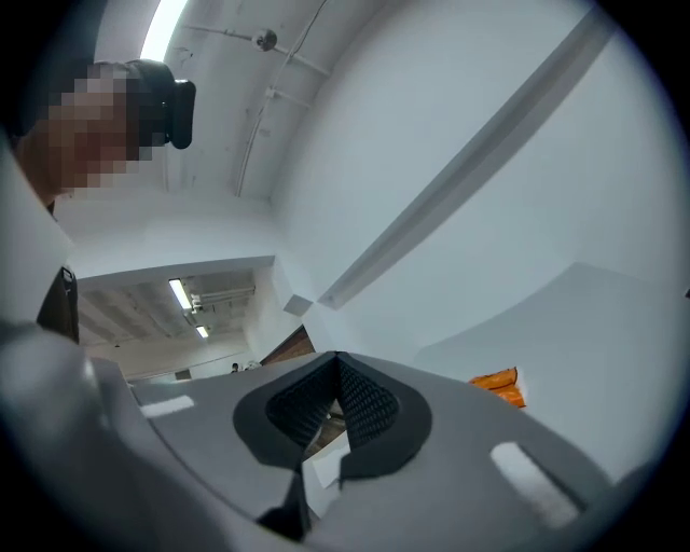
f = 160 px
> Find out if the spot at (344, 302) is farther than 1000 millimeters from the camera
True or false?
False
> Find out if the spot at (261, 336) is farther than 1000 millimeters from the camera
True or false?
True
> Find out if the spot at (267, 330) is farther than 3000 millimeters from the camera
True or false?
False
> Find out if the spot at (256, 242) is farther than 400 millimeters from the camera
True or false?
True
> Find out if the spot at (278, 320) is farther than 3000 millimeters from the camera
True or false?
False
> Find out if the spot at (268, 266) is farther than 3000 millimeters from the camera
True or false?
False
